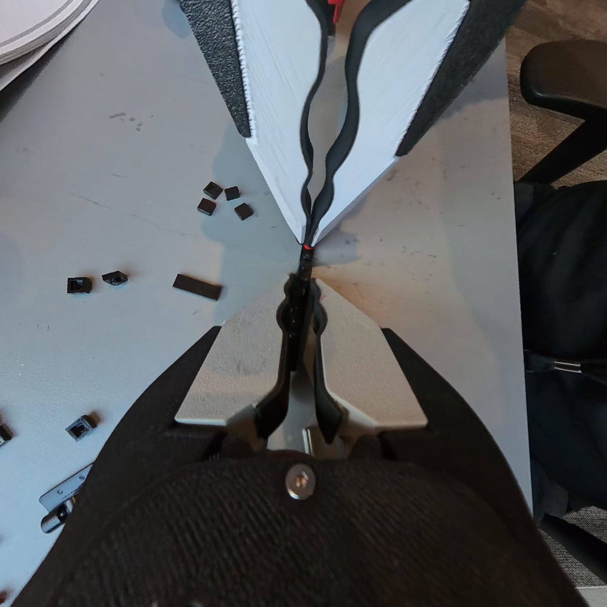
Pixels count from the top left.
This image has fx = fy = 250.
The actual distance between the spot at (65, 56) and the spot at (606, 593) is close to 181.3 centimeters.
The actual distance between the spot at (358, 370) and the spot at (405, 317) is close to 9.9 centimeters.
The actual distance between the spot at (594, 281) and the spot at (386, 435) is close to 24.8 centimeters.
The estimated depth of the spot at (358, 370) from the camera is 7.8 centimeters.
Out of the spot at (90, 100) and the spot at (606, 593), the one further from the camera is the spot at (606, 593).
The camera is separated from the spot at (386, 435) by 6.2 centimeters.
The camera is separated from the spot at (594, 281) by 19.5 centimeters.
